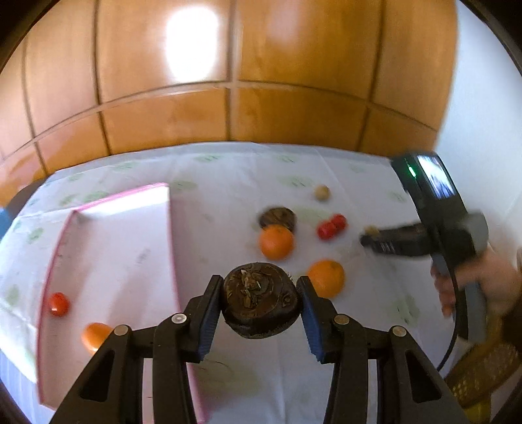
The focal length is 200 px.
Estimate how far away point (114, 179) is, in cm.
33.9
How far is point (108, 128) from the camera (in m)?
0.40
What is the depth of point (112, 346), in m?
0.05
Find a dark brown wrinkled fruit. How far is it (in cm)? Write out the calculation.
Pixel: (261, 298)
Opposite edges: (222, 314), (295, 285)
Size in pixels = √((295 − 222)² + (314 − 285)²) = 79 px
Real size ≈ 4.2 cm
Distance = focal length × real size / size in pixels = 200 × 4.2 / 79 = 10.6 cm
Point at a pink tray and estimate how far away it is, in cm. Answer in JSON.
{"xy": [130, 250], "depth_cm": 21.8}
